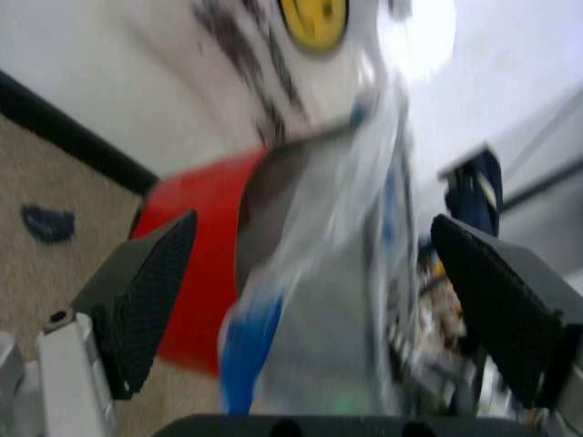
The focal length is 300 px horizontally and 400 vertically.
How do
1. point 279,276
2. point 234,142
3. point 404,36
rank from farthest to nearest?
1. point 234,142
2. point 404,36
3. point 279,276

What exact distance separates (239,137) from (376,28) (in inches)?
8.68

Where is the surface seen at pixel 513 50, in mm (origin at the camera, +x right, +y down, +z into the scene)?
(400, -227, 526)

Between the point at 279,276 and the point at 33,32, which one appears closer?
the point at 279,276

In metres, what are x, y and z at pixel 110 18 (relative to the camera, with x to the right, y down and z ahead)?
(-0.220, -0.185, 0.360)

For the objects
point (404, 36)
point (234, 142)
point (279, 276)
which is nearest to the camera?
point (279, 276)

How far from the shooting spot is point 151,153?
512 millimetres

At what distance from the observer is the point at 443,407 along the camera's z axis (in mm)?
270

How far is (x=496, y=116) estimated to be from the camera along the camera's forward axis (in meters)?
0.64

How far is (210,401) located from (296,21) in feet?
1.64

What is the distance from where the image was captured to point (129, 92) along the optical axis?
432mm

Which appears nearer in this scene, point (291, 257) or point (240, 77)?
point (291, 257)

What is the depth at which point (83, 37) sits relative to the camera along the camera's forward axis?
0.37 metres

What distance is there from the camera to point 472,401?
0.885ft

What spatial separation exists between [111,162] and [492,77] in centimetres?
70.2

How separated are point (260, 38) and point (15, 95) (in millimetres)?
336

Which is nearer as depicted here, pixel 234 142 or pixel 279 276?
pixel 279 276

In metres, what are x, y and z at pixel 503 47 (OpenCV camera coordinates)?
(0.375, -0.227, 0.517)

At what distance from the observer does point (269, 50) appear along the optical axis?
1.332 ft

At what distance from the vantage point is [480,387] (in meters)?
0.27

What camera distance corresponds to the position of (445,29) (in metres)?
0.35

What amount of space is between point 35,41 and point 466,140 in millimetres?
781

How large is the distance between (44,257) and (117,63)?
222 mm
